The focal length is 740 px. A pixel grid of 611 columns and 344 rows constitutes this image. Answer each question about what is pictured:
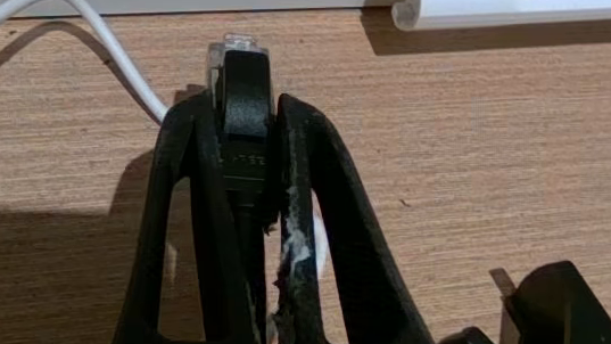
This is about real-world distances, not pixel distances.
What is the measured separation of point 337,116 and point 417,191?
2.6 centimetres

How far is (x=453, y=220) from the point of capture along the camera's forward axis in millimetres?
173

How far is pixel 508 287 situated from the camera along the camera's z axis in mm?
168

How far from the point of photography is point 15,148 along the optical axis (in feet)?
0.492

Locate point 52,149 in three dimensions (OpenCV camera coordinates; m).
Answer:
(-0.054, -0.005, 0.152)

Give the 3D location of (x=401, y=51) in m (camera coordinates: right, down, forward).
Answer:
(0.024, -0.031, 0.199)

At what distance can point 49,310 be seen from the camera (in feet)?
0.438

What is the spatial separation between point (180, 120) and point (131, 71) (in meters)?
0.059

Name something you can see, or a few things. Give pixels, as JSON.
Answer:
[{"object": "ethernet cable", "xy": [240, 109]}]

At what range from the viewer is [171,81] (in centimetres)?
17.2

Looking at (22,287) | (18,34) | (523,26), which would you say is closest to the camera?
(22,287)

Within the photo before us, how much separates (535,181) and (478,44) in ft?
0.141

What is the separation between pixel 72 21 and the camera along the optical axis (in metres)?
0.174

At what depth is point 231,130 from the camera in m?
0.111

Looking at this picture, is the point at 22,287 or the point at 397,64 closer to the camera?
the point at 22,287

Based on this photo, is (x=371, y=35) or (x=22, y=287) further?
(x=371, y=35)

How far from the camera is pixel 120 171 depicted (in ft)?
0.507
